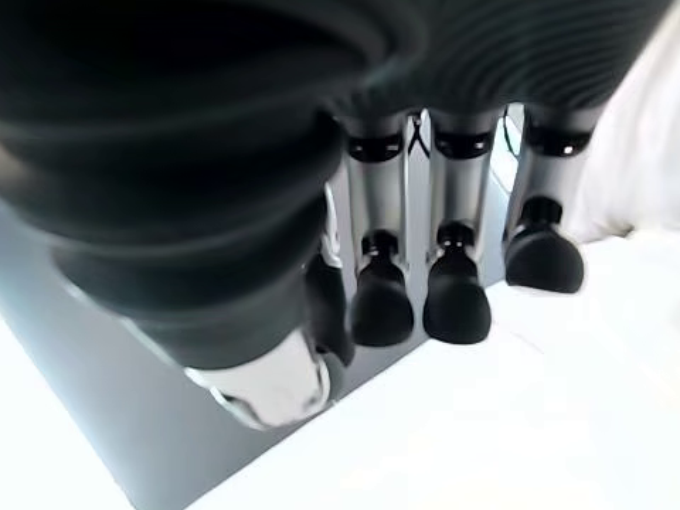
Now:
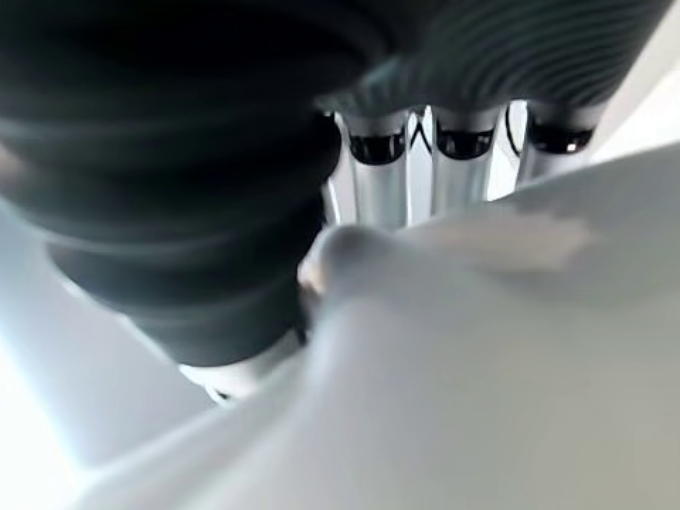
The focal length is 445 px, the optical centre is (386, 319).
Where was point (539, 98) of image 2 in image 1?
on the gripper
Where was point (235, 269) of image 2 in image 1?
on the gripper
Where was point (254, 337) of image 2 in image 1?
on the gripper
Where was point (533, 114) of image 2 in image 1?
on the gripper
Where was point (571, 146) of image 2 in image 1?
on the gripper
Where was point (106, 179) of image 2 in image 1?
on the gripper
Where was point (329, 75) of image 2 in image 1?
on the gripper
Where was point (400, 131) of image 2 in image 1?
on the gripper
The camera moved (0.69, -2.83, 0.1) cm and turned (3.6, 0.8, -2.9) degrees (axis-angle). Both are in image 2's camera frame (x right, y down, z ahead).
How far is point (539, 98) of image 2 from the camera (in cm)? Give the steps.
In image 1: it moves with the camera, so can't triangulate
Depth by eye ~ 8.8 cm
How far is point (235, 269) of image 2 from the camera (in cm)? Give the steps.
In image 1: it moves with the camera, so can't triangulate
Depth by eye ~ 7.2 cm
